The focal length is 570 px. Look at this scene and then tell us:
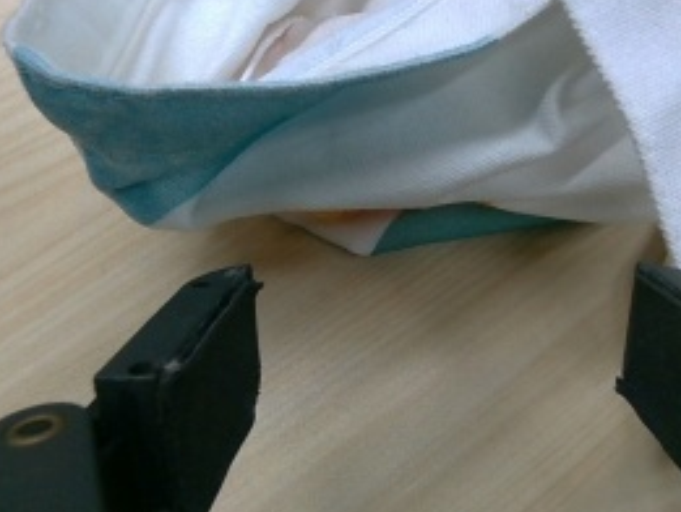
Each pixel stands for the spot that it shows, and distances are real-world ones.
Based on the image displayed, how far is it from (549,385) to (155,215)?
0.114 metres

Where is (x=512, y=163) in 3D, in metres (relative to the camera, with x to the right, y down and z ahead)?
(0.038, -0.021, 0.123)

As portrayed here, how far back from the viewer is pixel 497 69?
111mm

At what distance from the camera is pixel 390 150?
0.124 metres

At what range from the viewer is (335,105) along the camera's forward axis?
11.5 cm

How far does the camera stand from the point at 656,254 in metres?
0.169

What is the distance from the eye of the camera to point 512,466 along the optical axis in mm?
147

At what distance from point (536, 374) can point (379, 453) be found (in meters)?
0.049

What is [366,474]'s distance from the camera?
0.150m

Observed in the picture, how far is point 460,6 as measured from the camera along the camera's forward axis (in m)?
0.117

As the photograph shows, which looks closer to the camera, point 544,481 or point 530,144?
point 530,144

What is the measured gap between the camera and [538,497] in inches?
5.63

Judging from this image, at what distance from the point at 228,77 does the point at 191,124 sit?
0.037 meters

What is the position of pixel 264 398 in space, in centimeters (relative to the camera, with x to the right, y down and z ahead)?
(-2.1, 4.0, 16.1)

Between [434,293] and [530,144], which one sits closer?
[530,144]

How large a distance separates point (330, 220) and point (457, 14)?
0.238ft

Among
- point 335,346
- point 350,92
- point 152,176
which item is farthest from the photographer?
point 335,346

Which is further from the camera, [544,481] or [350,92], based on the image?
[544,481]

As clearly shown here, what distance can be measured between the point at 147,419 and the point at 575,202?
11.0cm

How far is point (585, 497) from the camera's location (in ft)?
0.465

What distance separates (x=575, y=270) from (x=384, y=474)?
0.273ft

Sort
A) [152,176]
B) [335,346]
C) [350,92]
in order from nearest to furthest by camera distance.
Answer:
[350,92] < [152,176] < [335,346]

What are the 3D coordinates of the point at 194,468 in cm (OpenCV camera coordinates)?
(-1.9, 2.8, 7.6)
